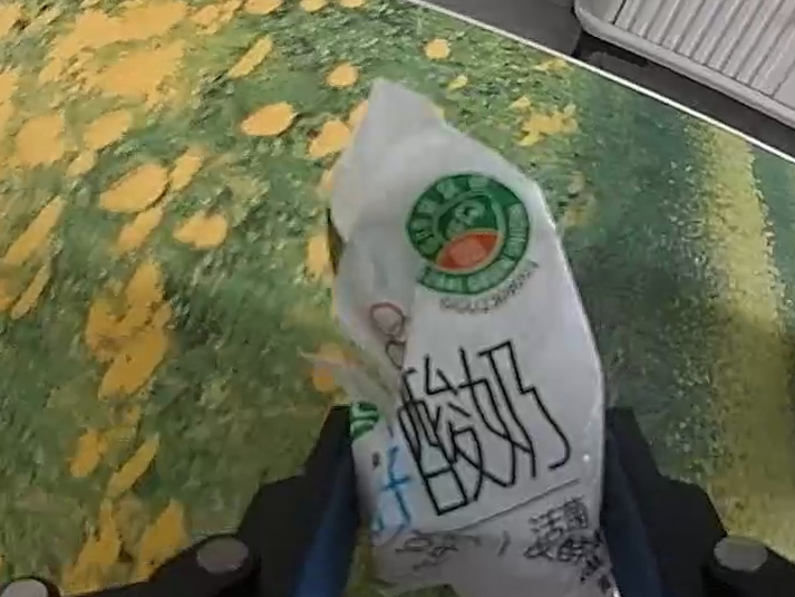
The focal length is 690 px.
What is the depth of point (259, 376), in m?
0.134
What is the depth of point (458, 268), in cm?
9.2
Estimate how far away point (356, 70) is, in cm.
20.7
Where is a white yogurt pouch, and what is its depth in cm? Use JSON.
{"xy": [477, 387], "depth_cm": 9.0}
